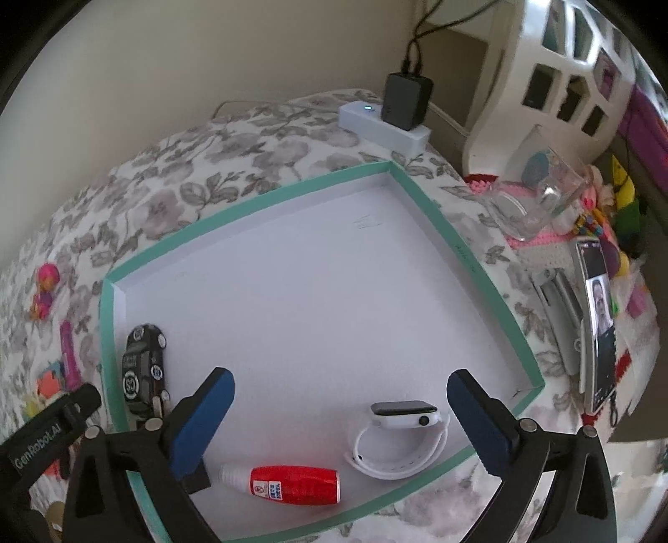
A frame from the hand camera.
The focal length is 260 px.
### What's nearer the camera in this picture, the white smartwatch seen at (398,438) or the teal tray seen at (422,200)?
the white smartwatch

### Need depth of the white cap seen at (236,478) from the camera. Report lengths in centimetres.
11.9 centimetres

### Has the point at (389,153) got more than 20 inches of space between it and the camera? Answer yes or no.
no

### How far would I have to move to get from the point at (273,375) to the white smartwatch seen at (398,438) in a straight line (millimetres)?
94 millimetres

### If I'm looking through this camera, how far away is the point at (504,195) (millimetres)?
235 millimetres

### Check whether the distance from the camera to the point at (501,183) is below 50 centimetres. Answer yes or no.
yes

